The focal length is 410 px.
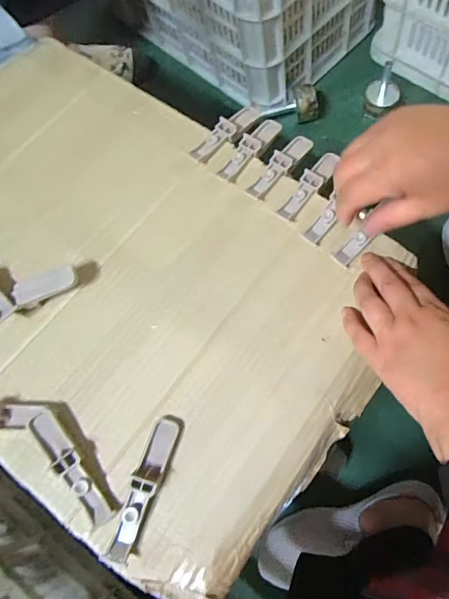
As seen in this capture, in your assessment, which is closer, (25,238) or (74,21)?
(25,238)

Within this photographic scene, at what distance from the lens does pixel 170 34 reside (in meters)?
0.842

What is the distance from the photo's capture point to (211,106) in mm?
834

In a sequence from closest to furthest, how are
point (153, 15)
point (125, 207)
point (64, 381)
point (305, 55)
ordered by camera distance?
point (64, 381) → point (125, 207) → point (305, 55) → point (153, 15)

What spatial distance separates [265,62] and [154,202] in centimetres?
42.8

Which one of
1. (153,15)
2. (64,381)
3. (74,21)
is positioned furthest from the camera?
(74,21)

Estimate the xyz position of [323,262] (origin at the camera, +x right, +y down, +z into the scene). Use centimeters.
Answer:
(9.7, -3.4, 36.8)

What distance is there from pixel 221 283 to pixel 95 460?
17.3 cm

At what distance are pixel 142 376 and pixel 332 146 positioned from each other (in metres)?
0.597

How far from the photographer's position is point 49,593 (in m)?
0.510

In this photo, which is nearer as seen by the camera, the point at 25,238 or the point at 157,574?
the point at 157,574

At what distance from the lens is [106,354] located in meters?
0.379

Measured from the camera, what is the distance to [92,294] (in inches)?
15.80

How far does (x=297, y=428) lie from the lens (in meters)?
0.328

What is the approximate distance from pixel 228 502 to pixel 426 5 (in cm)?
79.9

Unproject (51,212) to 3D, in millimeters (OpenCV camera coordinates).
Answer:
(-160, -86, 451)

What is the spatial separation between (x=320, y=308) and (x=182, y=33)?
702mm

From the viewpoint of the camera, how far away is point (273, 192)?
0.400 metres

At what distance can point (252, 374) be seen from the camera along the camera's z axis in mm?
349

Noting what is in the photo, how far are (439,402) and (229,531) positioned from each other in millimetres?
181

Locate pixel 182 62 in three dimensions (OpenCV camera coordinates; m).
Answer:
(-0.070, -0.491, 0.885)

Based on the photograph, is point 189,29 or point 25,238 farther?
point 189,29

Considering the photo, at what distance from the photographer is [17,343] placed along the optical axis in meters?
0.399
